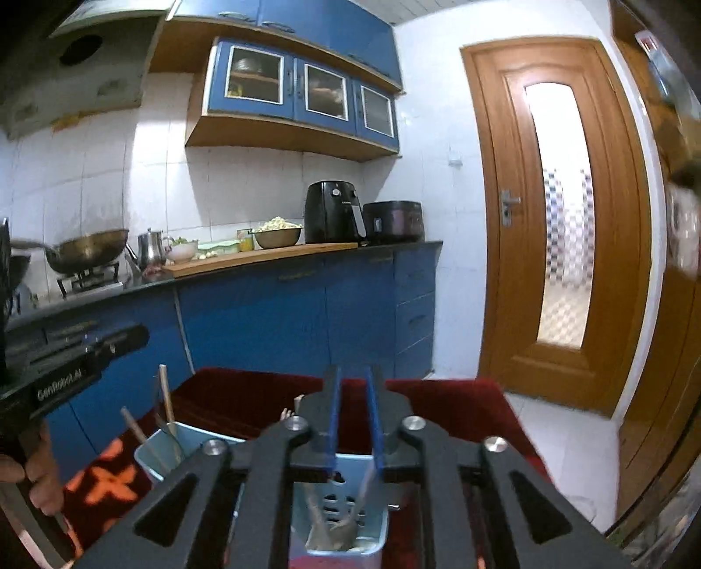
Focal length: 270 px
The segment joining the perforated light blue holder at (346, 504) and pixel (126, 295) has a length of 23.6 inches.
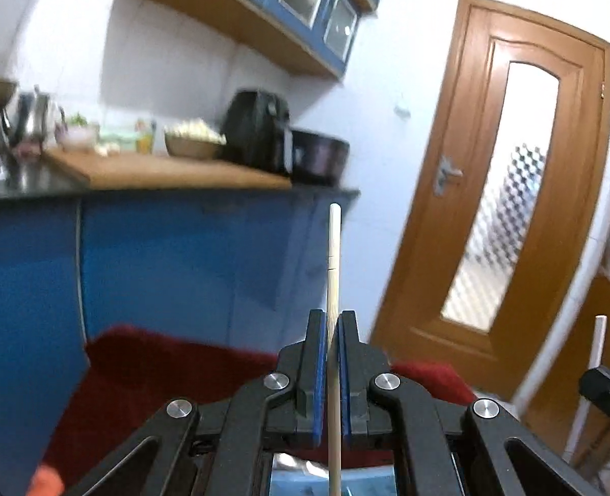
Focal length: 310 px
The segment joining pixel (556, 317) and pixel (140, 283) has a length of 63.5 inches.
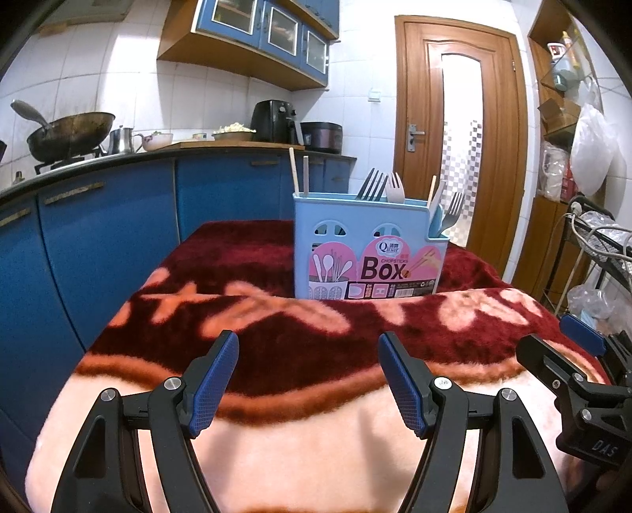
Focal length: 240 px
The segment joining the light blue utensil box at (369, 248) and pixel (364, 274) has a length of 1.2 inches.
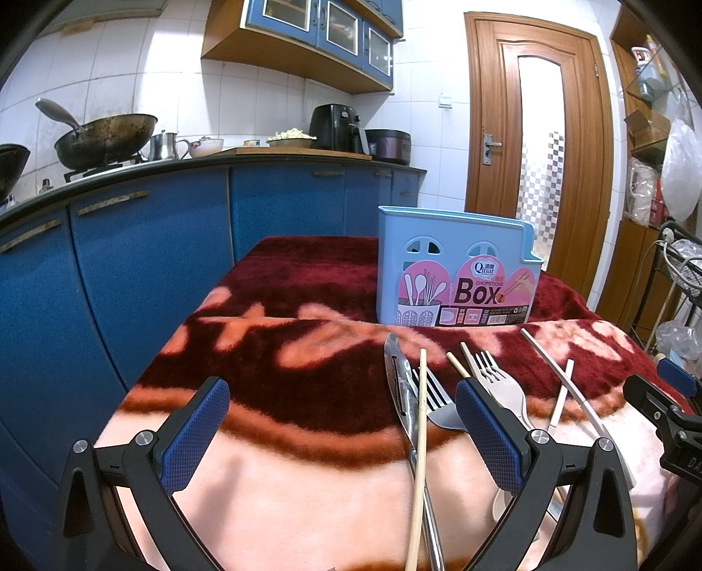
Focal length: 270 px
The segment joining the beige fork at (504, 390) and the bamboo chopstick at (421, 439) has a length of 3.1 inches.
